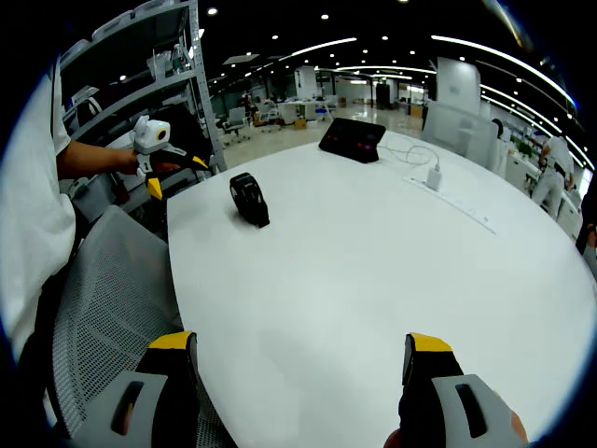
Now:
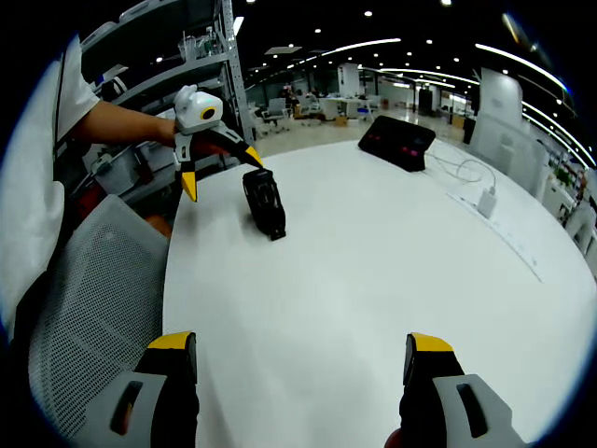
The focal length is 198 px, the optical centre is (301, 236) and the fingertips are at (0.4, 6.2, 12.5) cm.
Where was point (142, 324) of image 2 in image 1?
[157, 320]
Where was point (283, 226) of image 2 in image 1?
[267, 216]
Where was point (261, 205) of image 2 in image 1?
[248, 201]
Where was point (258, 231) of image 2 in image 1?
[246, 222]
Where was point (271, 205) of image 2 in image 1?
[256, 201]
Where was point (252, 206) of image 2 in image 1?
[238, 204]
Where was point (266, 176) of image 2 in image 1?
[250, 178]
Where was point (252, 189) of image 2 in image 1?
[240, 189]
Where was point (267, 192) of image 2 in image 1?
[253, 190]
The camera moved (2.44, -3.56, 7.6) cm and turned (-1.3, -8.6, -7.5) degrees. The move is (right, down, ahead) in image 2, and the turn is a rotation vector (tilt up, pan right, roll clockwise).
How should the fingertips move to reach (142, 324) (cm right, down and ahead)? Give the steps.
In image 1: (157, 320)
Lens distortion: too large to triangulate
Depth by eye ≈ 19.3 cm
Right of the camera ≈ -22.9 cm
Down from the camera ≈ 12.6 cm
From the fingertips = (right, down, depth) − fingertips = (-22.9, 12.6, 19.3) − (0.4, 6.2, 12.5) = (-23.3, 6.4, 6.8) cm
Between the fingers? no
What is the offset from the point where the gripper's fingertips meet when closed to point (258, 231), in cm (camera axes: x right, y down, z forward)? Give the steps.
In image 1: (246, 222)
Lens distortion: too large to triangulate
Depth by eye ≈ 32.4 cm
Right of the camera = (x − centre x) × depth / focal length = (258 − 301) × 32.4 / 198 = -7.0 cm
Down from the camera = (y − centre y) × depth / focal length = (231 − 236) × 32.4 / 198 = -0.8 cm
From the fingertips = (right, down, depth) − fingertips = (-7.0, -0.8, 32.4) − (0.4, 6.2, 12.5) = (-7.4, -7.0, 19.9) cm
Between the fingers? no
